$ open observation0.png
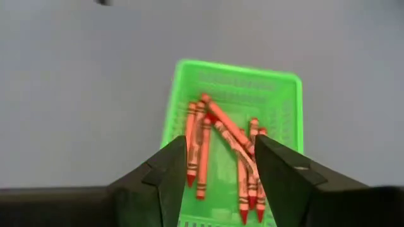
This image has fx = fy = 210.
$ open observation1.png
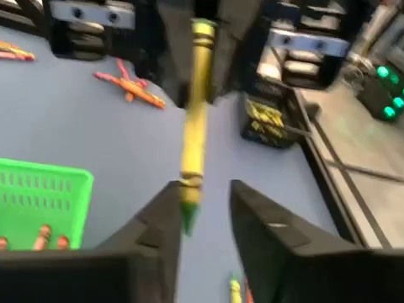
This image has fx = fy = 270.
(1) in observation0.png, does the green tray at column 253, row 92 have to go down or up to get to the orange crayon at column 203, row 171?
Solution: down
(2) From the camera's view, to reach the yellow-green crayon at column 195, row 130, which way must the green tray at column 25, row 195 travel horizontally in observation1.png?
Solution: right
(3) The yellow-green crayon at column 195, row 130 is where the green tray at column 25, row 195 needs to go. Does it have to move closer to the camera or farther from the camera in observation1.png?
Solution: closer
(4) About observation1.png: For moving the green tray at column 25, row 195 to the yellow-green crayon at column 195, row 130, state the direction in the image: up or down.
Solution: up
